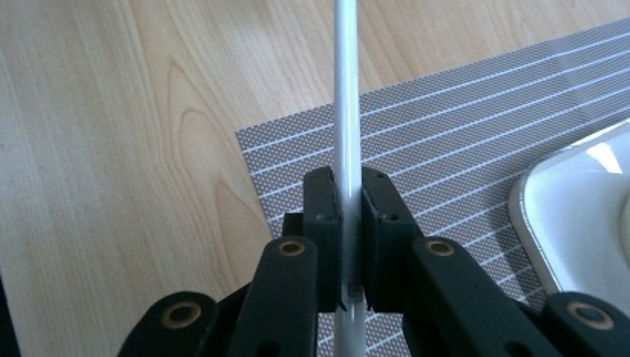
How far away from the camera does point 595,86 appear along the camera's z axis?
229 millimetres

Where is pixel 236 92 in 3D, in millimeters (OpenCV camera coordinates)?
(-43, -47, 182)

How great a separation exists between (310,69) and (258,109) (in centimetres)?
4.0

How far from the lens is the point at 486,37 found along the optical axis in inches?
8.77

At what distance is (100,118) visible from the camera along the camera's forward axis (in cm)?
16.6

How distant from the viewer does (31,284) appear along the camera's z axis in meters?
0.14

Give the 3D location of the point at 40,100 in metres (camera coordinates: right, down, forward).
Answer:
(-0.136, -0.039, 0.163)

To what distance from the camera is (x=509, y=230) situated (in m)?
0.19

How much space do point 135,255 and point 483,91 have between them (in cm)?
22.0

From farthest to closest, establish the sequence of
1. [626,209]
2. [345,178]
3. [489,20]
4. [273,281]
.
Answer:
[489,20] > [626,209] > [345,178] > [273,281]

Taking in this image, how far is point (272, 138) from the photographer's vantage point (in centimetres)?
18.0

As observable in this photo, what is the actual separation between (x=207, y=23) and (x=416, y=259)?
179 millimetres

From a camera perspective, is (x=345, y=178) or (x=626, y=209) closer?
(x=345, y=178)

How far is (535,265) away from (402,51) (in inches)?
5.80

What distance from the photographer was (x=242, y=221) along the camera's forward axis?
0.17 m

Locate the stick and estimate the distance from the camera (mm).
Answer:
(345, 108), 101 mm

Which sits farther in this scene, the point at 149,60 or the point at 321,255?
the point at 149,60

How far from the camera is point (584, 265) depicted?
0.636 feet
